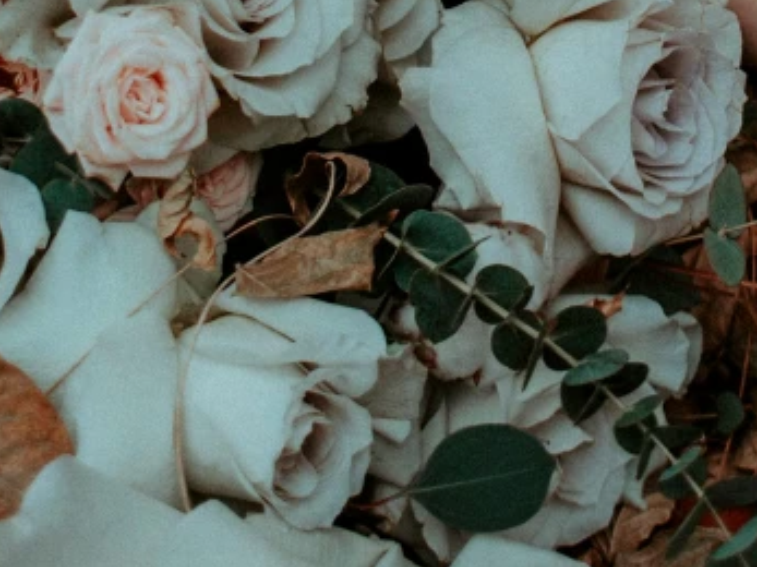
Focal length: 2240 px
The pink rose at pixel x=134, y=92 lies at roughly 593mm from the camera.
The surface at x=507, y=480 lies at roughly 635mm from the camera.
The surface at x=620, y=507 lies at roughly 711mm from the camera.
